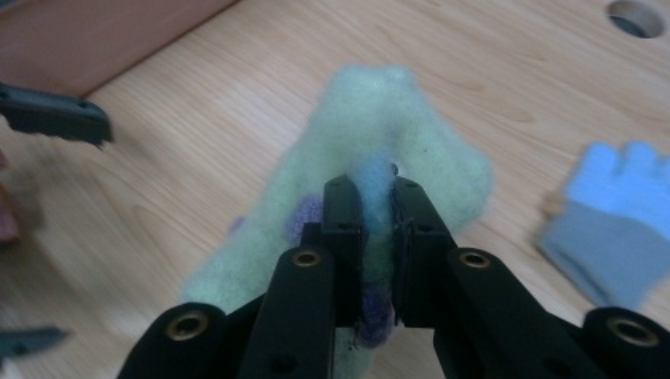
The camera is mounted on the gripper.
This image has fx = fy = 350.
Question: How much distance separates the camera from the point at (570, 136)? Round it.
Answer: 25 centimeters

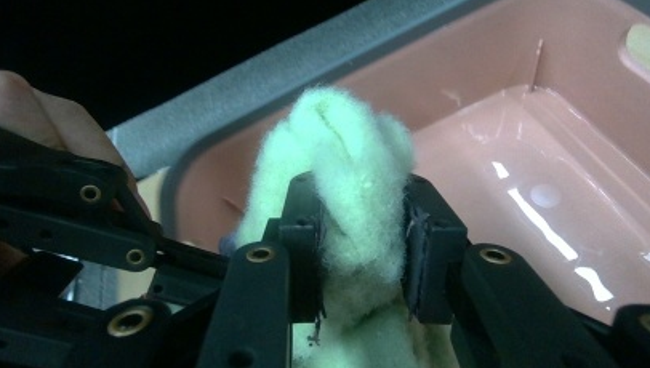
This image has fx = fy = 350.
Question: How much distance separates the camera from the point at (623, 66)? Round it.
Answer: 18 centimeters

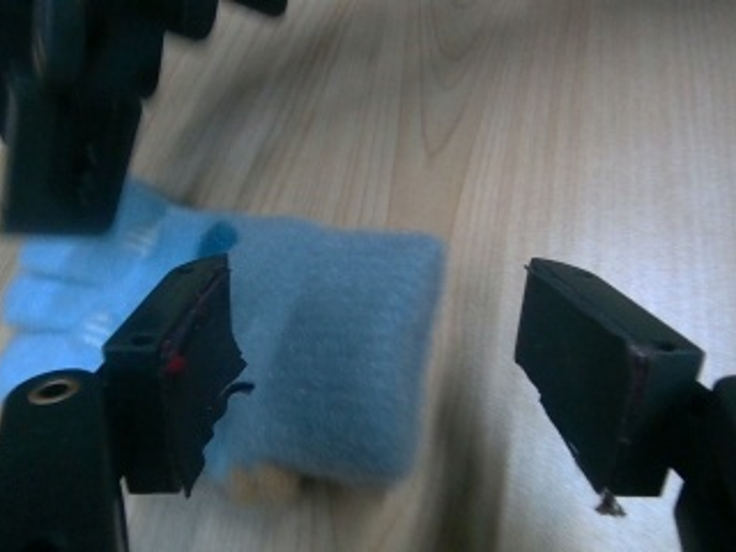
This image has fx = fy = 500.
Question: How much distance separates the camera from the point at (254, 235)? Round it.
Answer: 14 centimeters

